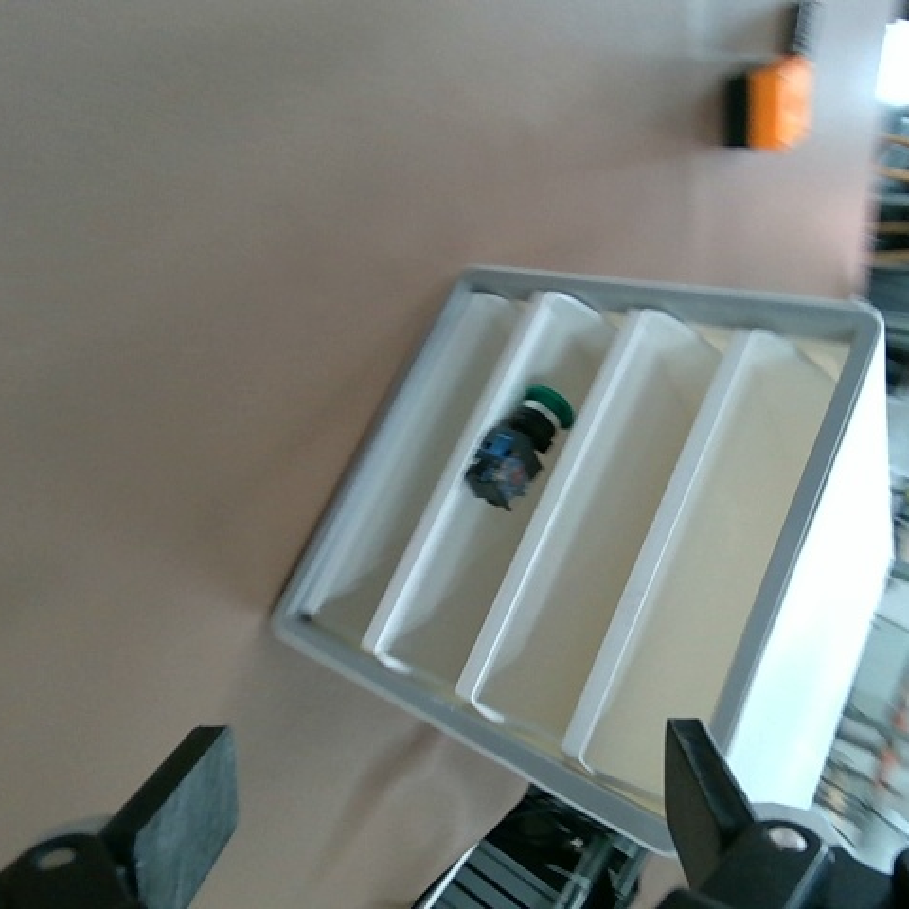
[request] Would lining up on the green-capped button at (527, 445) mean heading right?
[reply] Yes.
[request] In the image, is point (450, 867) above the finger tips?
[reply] No.
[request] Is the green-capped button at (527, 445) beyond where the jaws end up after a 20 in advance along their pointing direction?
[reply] No.
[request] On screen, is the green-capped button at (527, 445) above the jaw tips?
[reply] Yes.
